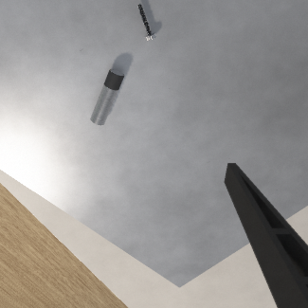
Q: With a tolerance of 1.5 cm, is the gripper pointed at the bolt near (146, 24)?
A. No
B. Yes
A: A
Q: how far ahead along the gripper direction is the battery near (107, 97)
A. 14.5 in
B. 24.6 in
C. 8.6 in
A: C
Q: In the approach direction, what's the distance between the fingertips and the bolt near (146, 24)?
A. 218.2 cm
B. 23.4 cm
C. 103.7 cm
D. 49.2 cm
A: B
